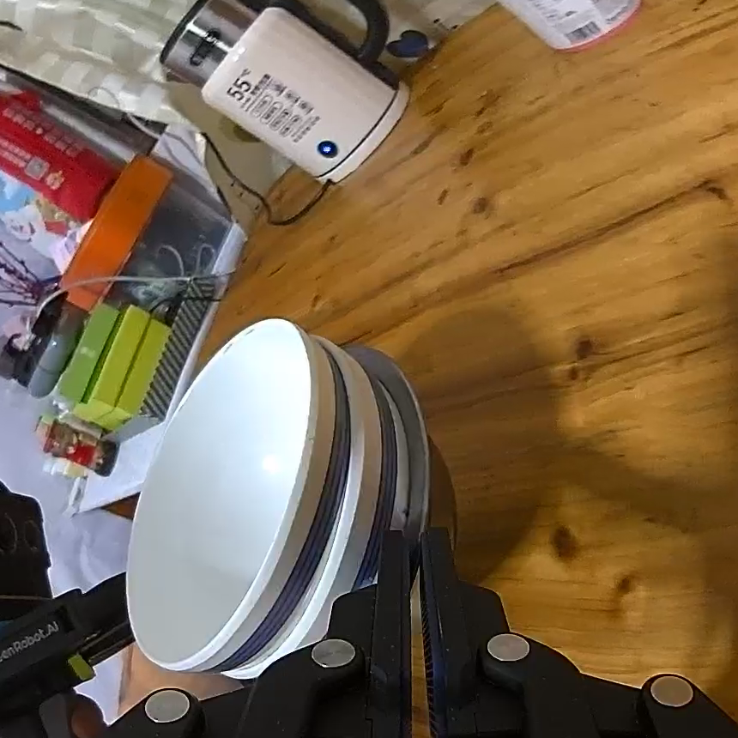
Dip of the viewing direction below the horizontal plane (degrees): 31
